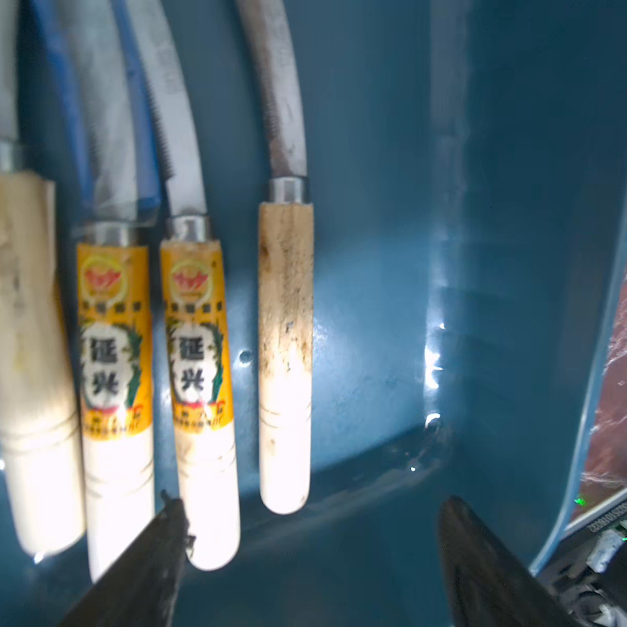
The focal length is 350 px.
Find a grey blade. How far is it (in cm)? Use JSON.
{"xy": [263, 20], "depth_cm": 11.6}
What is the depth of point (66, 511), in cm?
13.1
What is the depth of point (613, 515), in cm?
30.8
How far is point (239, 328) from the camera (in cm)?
15.3
